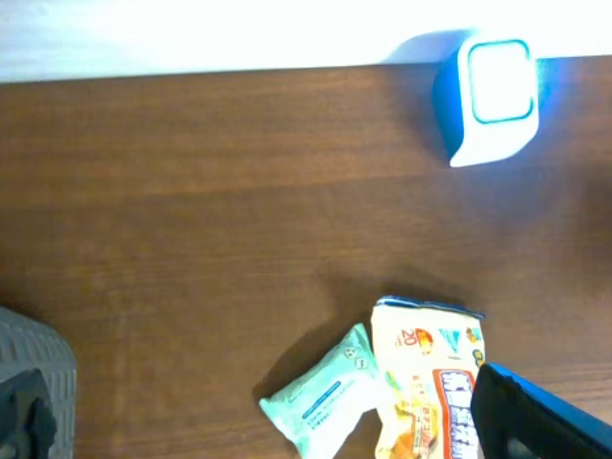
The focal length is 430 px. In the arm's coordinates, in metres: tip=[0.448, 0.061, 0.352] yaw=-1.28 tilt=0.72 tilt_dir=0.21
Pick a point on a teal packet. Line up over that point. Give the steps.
Teal packet: at (317, 408)
Going straight down, the gripper lands at: (238, 362)
Error right in the image ≈ 0.078 m
Error up in the image ≈ -0.042 m
Image right, in the arm's axes = (cos(yaw), sin(yaw)) = (cos(-1.28), sin(-1.28)) = (0.287, -0.958)
Image up, in the arm's axes = (-sin(yaw), cos(yaw)) = (0.958, 0.287)
Move = error right × image right + error up × image up = 0.078 × (0.287, -0.958) + (-0.042) × (0.958, 0.287) = (-0.018, -0.087) m
Goal = tip + move = (0.448, 0.061) + (-0.018, -0.087) = (0.430, -0.026) m
Distance to move = √((-0.018)² + (-0.087)²) = 0.089 m
Lined up before the move (within 0.02 m)? 0.089 ≥ 0.02, so no
